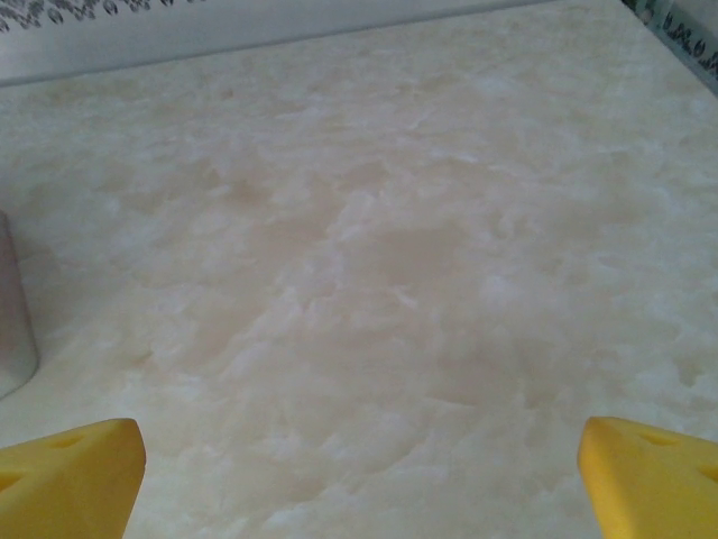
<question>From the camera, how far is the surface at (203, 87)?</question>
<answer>409 millimeters.</answer>
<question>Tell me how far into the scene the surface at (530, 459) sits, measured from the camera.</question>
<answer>183 millimeters.</answer>
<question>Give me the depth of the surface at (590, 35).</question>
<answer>381 millimeters.</answer>
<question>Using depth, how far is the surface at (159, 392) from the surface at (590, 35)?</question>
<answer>435 millimeters.</answer>
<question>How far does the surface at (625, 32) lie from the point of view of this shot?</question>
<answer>376 millimeters.</answer>
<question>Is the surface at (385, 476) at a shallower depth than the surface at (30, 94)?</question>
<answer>Yes.</answer>
